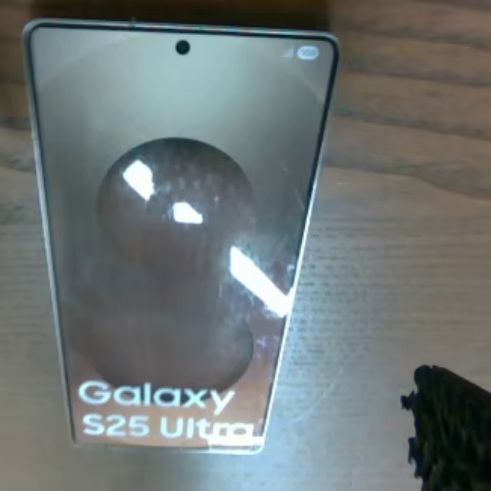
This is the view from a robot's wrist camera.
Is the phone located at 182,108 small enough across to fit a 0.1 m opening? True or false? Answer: true
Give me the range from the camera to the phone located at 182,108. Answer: Depth: 12.6 cm.
